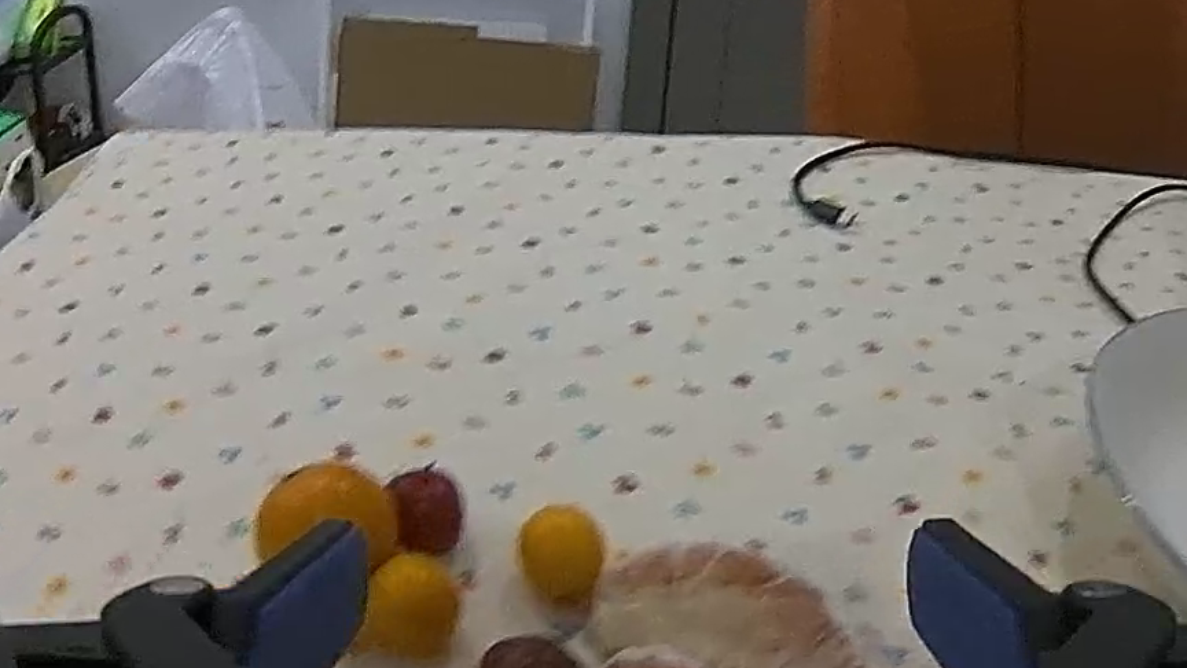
The real width of the small yellow citrus at (558, 543) is roughly 2 centimeters.
In camera coordinates, the small yellow citrus at (558, 543) has a depth of 26 centimeters.
Measured from the camera, the red fruit at (429, 501) is 27 centimeters away.
